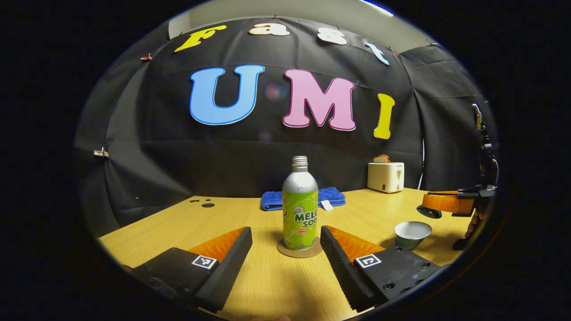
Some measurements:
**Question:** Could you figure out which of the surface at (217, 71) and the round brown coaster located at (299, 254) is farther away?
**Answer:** surface at (217, 71)

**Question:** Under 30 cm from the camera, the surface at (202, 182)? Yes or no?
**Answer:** no

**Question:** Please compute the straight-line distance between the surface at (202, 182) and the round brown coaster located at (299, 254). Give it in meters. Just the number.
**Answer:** 0.526

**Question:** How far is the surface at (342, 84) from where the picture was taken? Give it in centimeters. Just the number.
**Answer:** 55.7

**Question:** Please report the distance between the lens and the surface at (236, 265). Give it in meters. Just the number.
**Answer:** 0.080

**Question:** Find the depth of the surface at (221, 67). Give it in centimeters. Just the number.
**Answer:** 45.5

